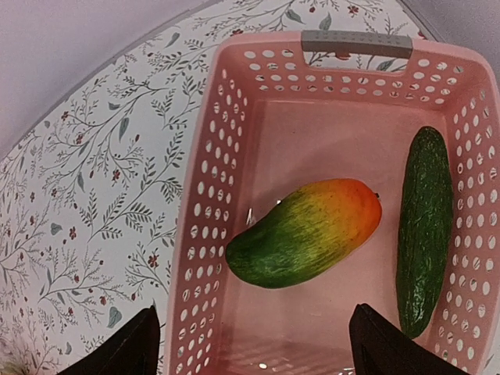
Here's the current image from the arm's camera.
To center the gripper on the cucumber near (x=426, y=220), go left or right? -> right
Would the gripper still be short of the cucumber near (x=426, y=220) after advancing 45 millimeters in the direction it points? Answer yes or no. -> Yes
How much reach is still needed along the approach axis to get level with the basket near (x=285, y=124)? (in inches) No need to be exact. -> 7
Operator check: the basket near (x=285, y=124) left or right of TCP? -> right
